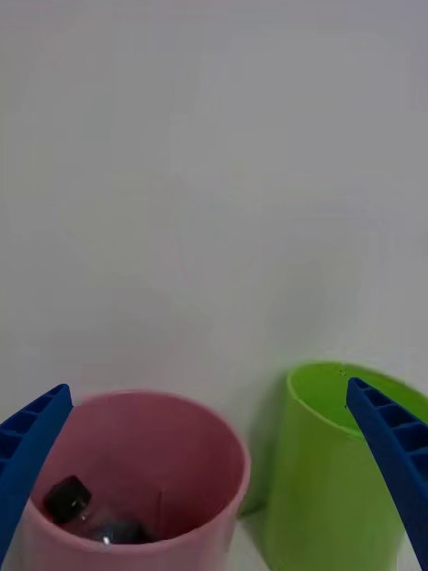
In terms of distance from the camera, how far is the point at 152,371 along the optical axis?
34.9 centimetres

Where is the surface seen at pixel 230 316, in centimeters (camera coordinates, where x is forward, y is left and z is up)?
(37.7, -1.7, -3.2)

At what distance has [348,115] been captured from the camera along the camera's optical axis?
380 millimetres

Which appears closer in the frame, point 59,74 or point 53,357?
point 59,74

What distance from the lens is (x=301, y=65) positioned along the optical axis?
0.341 m

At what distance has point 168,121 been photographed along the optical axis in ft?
0.967

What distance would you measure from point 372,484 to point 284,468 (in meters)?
0.091

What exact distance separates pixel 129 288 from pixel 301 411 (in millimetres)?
210

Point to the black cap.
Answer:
(66,499)

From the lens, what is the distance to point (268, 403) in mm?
445

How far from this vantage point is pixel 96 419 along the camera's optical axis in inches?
12.71

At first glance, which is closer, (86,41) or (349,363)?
(86,41)

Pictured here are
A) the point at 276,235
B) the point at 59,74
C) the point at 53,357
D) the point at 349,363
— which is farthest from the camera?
the point at 349,363

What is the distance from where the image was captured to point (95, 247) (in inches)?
11.43

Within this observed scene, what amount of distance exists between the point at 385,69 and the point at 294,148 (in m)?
0.144

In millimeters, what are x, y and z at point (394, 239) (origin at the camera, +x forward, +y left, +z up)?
(473, -237, 61)

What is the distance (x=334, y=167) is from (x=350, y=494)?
33.1 centimetres

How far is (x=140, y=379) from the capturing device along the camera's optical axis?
34.5 centimetres
